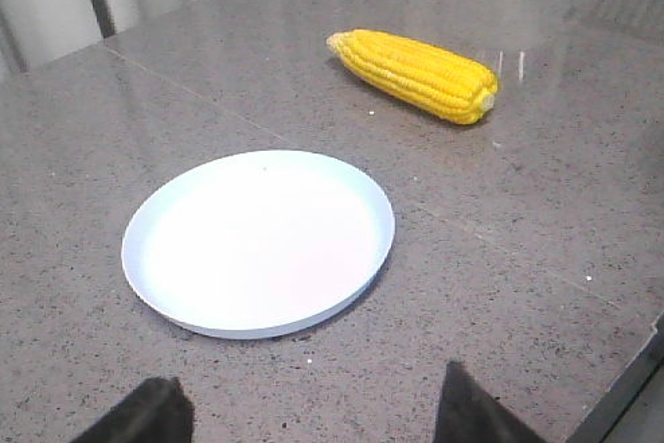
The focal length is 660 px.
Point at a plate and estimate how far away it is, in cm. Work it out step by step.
Position in the image: (256, 244)
Endpoints: (123, 272), (392, 218)
Apparent size = sqrt((392 - 123)^2 + (272 - 218)^2) = 274 px
Real size ≈ 18.1 cm
Distance from the camera = focal length * real size / apparent size = 660 * 18.1 / 274 = 43.6 cm
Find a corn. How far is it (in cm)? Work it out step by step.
Position in the image: (448, 84)
Endpoints: (400, 97), (421, 42)
Apparent size = sqrt((421 - 400)^2 + (97 - 42)^2) = 59 px
Real size ≈ 5.0 cm
Distance from the camera = focal length * real size / apparent size = 660 * 5.0 / 59 = 55.9 cm
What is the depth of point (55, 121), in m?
0.619
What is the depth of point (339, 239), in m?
0.456
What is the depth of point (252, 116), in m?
0.596
